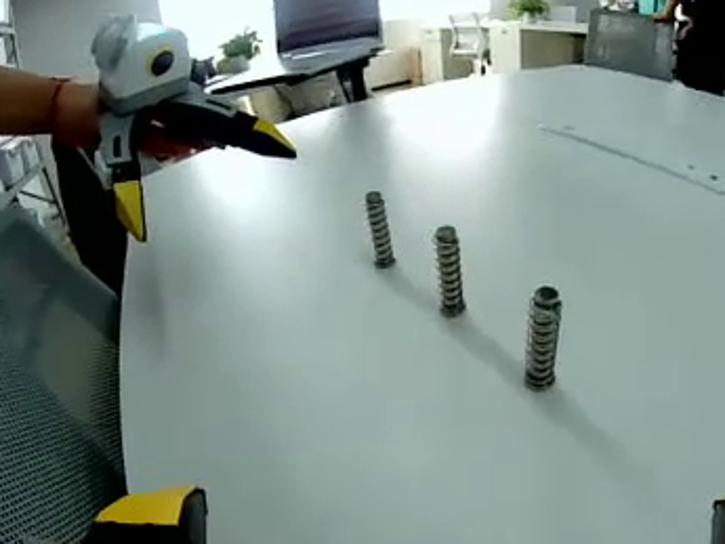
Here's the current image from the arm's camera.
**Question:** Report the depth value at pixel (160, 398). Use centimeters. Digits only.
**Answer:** 26.5

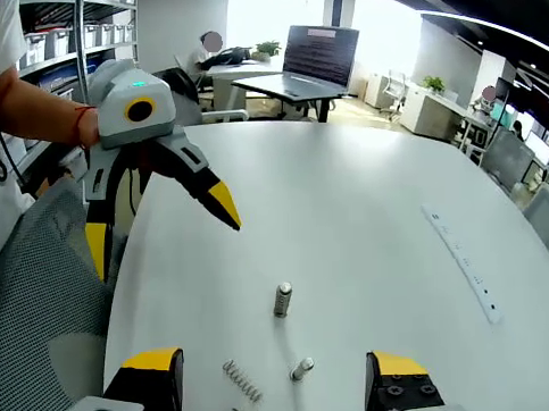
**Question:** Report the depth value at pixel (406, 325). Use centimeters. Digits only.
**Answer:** 25.6

